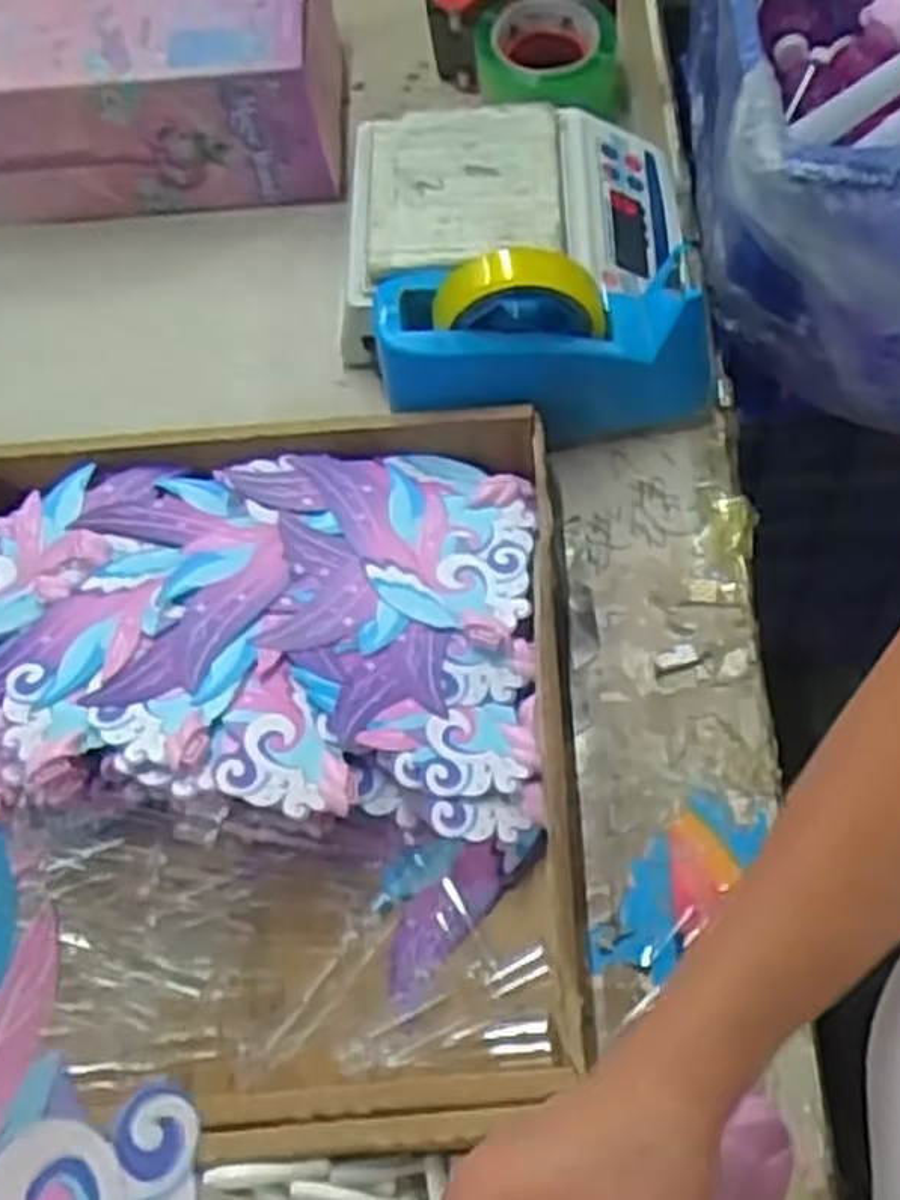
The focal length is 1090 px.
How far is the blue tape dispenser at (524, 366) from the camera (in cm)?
66.2
